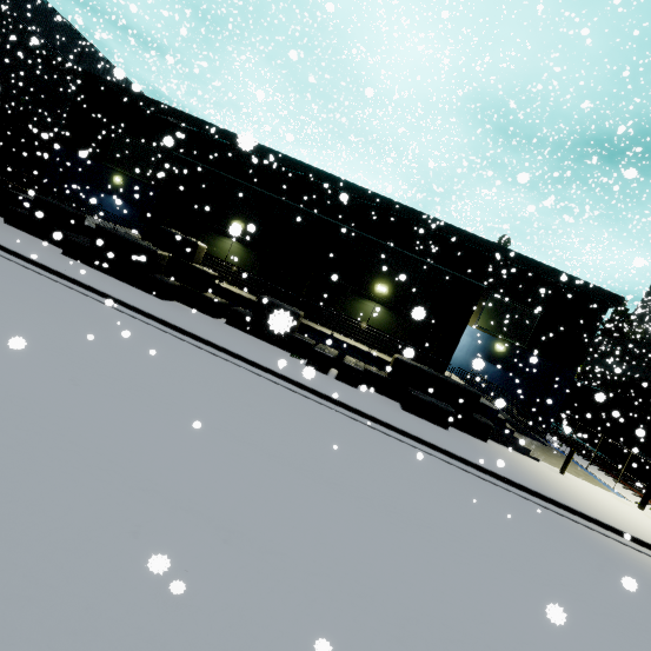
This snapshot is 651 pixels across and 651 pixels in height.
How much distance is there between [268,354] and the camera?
14694 millimetres

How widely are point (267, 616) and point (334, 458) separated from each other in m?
4.67

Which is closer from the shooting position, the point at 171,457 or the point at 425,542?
the point at 171,457

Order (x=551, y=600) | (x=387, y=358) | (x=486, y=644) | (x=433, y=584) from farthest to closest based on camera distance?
1. (x=387, y=358)
2. (x=551, y=600)
3. (x=433, y=584)
4. (x=486, y=644)

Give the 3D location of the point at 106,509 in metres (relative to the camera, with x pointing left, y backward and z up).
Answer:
(2.62, -4.63, -2.21)

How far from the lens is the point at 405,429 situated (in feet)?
41.0

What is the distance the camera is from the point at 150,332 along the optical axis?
12.1 metres

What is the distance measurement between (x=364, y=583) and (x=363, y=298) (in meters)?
14.7

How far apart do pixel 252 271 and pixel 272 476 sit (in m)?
14.1

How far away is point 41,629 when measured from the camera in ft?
10.4

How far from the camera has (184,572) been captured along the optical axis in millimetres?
4214

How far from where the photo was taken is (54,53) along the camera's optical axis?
32554mm

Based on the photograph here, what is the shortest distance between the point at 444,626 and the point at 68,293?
43.7 ft

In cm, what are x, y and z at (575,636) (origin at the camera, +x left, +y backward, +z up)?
(-402, -596, -500)

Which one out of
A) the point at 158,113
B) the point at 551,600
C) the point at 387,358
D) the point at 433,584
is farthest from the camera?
the point at 158,113

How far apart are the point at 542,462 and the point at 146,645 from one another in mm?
18052

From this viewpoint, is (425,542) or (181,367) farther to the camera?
(181,367)

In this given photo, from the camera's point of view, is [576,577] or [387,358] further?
[387,358]

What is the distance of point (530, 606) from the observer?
6230mm

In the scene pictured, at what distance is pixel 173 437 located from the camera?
22.2 feet

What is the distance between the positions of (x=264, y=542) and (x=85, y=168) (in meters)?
33.0

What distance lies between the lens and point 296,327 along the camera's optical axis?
16.9m

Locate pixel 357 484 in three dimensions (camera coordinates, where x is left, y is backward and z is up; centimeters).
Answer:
(-68, -792, -334)
